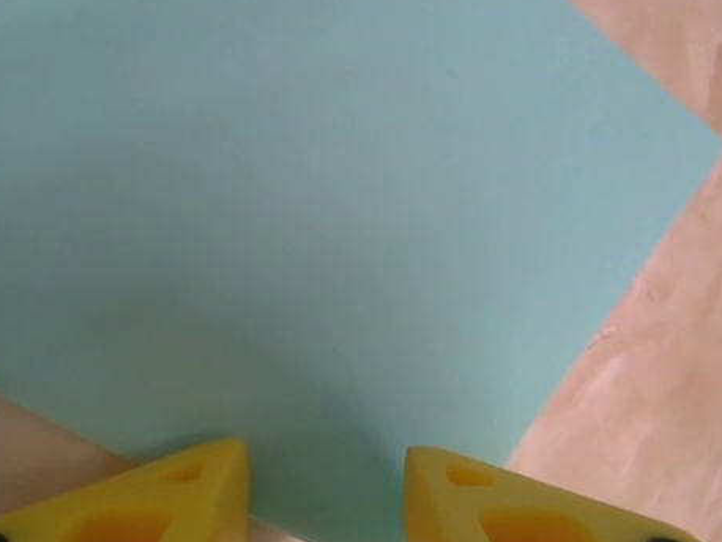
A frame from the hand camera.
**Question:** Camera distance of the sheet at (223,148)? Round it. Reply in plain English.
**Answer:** Relative to the camera, the sheet at (223,148) sits at a depth of 9 centimeters.

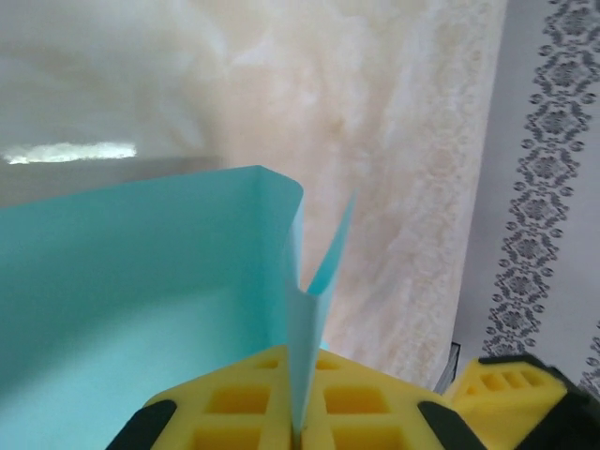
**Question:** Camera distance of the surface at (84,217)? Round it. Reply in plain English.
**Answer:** Relative to the camera, the surface at (84,217) sits at a depth of 8 centimeters.

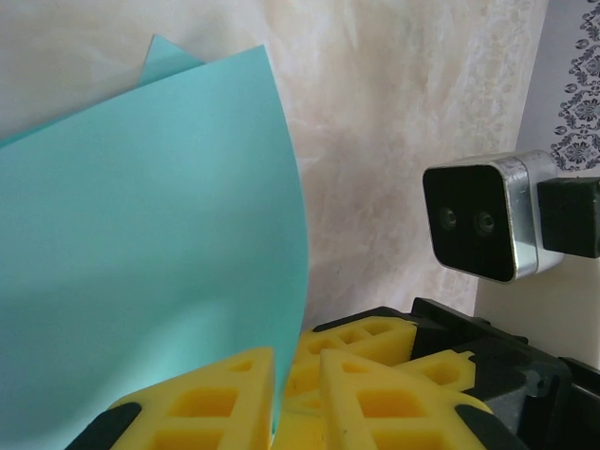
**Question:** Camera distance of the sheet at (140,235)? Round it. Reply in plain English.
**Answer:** Relative to the camera, the sheet at (140,235) sits at a depth of 9 centimeters.

